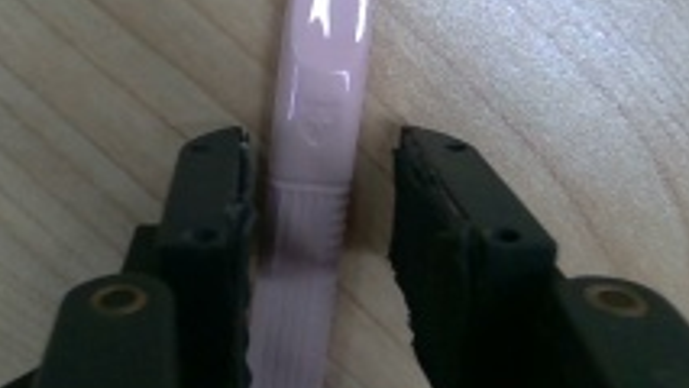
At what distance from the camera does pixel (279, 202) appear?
3.6 inches

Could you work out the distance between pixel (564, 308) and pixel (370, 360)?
2.3 inches

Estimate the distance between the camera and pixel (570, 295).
2.9 inches

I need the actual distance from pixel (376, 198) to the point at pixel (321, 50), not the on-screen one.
1.0 inches

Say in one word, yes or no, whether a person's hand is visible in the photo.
No

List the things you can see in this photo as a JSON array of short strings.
["long pale pink object with a glossy part and a ridged part", "two black gripper fingers", "wood-grain surface"]

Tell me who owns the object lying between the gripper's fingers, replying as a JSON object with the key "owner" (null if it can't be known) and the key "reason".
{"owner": null, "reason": "The photo doesn't show who owns the object."}

